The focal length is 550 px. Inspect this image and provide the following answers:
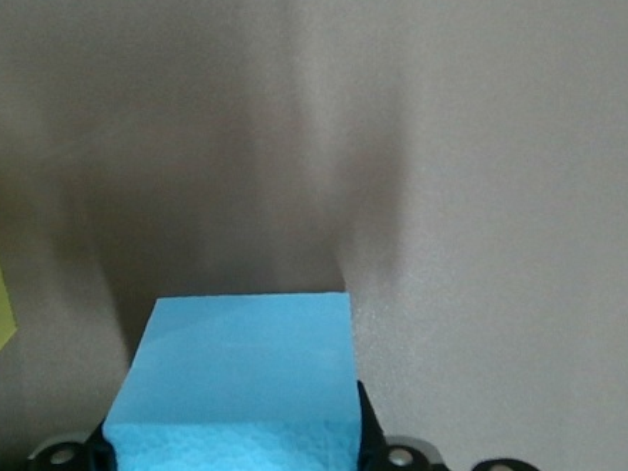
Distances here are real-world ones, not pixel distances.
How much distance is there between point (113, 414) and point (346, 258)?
7.9cm

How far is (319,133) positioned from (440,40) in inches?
1.60

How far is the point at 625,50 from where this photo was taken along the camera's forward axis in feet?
0.51

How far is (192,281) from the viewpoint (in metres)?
0.17

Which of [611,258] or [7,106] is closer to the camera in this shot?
[7,106]

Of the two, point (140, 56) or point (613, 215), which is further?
point (613, 215)

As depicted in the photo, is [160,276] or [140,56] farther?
[160,276]

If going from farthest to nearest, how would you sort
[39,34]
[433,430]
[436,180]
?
[433,430], [436,180], [39,34]

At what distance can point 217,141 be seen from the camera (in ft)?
0.50

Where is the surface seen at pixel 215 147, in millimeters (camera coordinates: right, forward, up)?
(-28, 154, 25)

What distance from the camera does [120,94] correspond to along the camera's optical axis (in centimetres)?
14.7

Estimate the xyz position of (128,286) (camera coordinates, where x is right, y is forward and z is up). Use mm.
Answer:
(-56, 166, -16)

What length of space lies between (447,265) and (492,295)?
18 mm

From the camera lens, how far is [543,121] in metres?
0.16

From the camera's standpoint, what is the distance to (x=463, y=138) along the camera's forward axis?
0.520 ft

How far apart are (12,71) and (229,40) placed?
6.0 centimetres

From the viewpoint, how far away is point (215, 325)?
6.18 inches

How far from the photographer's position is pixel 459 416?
0.19 metres

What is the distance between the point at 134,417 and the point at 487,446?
0.13 m

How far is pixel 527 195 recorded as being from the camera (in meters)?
0.17

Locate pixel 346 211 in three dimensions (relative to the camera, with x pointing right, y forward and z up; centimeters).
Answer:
(0.9, 16.3, 0.7)

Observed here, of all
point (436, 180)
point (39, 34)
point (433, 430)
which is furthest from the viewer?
point (433, 430)
